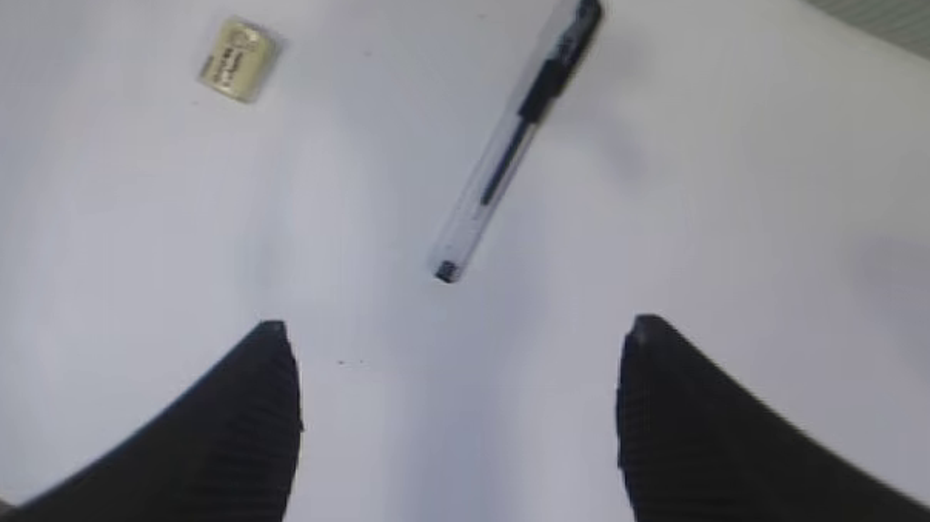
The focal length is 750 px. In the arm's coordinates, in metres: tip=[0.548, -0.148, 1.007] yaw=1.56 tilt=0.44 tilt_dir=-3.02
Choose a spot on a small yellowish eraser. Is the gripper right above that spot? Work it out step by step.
Small yellowish eraser: at (237, 63)
Where the gripper would land: (475, 245)
Gap right in the image ≈ -0.107 m
Gap up in the image ≈ 0.083 m
Image right, in the arm's axes = (cos(yaw), sin(yaw)) = (cos(1.56), sin(1.56)) = (0.011, 1.000)
Image up, in the arm's axes = (-sin(yaw), cos(yaw)) = (-1.000, 0.011)
Move = gap right × image right + gap up × image up = -0.107 × (0.011, 1.000) + 0.083 × (-1.000, 0.011) = (-0.084, -0.106) m
Target = tip + move = (0.548, -0.148) + (-0.084, -0.106) = (0.464, -0.254) m
Distance to move = √((-0.084)² + (-0.106)²) = 0.135 m
Lined up (within 0.02 m)? 0.135 ≥ 0.02, so no
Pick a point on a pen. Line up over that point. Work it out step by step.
Pen: at (548, 80)
Where the gripper would land: (475, 245)
Gap right in the image ≈ 0.033 m
Gap up in the image ≈ 0.074 m
Image right, in the arm's axes = (cos(yaw), sin(yaw)) = (cos(1.56), sin(1.56)) = (0.011, 1.000)
Image up, in the arm's axes = (-sin(yaw), cos(yaw)) = (-1.000, 0.011)
Move = gap right × image right + gap up × image up = 0.033 × (0.011, 1.000) + 0.074 × (-1.000, 0.011) = (-0.074, 0.034) m
Target = tip + move = (0.548, -0.148) + (-0.074, 0.034) = (0.474, -0.114) m
Distance to move = √((-0.074)² + 0.034²) = 0.081 m
Already lined up (within 0.02 m)? 0.081 ≥ 0.02, so no
